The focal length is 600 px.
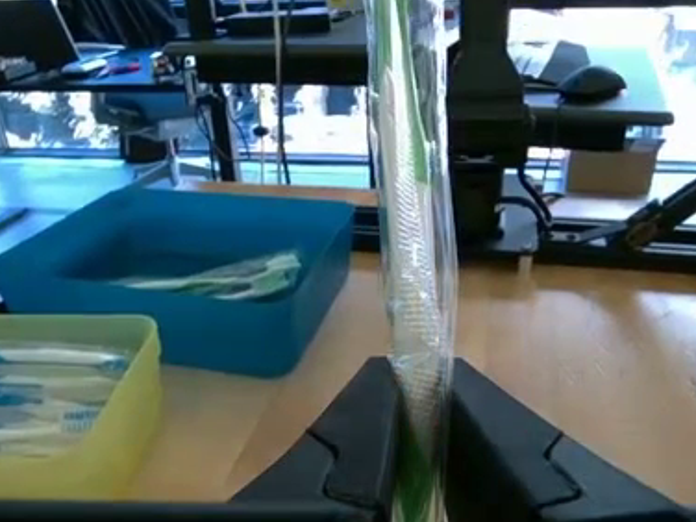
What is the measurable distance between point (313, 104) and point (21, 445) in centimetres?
293.3

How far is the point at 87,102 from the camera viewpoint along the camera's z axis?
3475 millimetres

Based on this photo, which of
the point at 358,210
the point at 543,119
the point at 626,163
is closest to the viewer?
the point at 358,210

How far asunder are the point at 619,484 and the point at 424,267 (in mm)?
41

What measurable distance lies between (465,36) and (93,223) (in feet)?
1.244

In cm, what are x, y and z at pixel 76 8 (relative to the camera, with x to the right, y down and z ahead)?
(-119.6, -111.4, 267.5)

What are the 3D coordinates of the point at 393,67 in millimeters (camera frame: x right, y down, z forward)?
(8, -32, 101)

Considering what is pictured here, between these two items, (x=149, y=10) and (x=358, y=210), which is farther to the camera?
(x=149, y=10)

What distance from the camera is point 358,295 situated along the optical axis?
53.8 cm

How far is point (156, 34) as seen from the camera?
2.800 m

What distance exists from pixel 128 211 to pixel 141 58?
175.4cm

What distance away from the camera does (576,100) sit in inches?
35.08

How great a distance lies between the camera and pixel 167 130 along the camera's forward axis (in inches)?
113.34

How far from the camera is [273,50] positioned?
942 millimetres

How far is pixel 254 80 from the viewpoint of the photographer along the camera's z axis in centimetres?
99.2

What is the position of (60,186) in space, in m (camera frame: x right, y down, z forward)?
(-1.585, -0.411, 3.320)

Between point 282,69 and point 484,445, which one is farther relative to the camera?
point 282,69

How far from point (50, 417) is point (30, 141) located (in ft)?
12.775

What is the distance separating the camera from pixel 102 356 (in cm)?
36.2

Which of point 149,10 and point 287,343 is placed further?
point 149,10

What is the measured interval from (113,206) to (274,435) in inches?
13.20

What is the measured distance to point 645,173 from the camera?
2.729 metres

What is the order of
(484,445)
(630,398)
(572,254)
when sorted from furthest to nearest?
1. (572,254)
2. (630,398)
3. (484,445)
